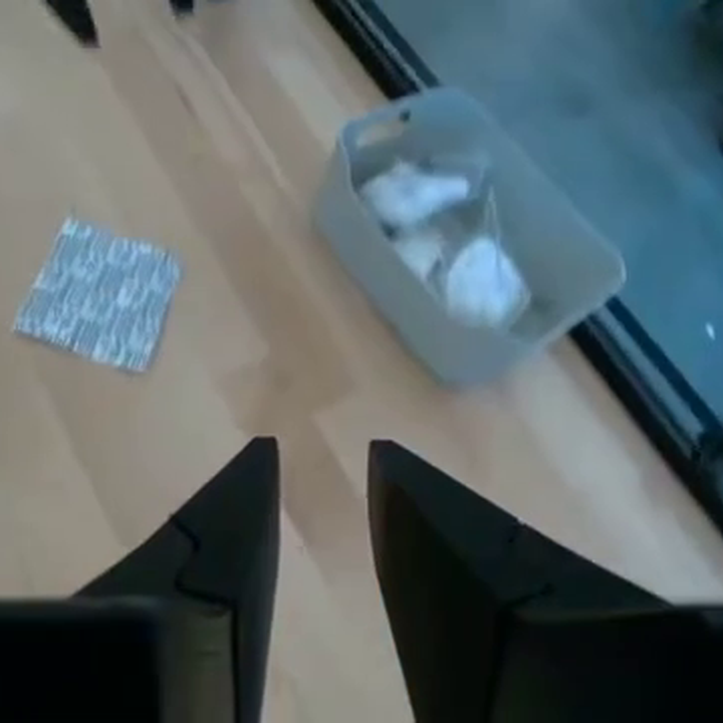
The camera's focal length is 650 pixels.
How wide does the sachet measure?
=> about 8.3 centimeters
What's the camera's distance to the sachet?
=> about 41.0 centimeters
